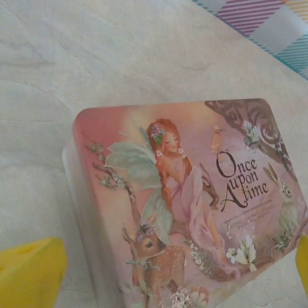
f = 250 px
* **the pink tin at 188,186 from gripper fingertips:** 0.128 metres
